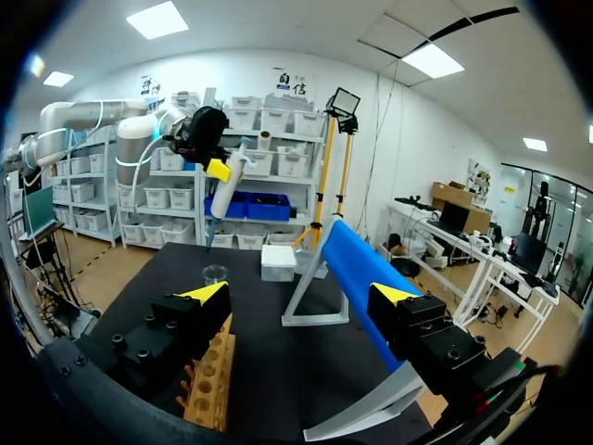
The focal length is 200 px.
From the camera, pixel (270, 65) is more distant than the blue bar at (361, 279) by 1.7 m.
The straight-line distance between the blue bar at (361, 279) and pixel (298, 190) is 2.2 m.
Given pixel (322, 181) and pixel (298, 190), the farther one from the lens is pixel (298, 190).
From the look of it, pixel (149, 247) is 1.9 m from the camera.
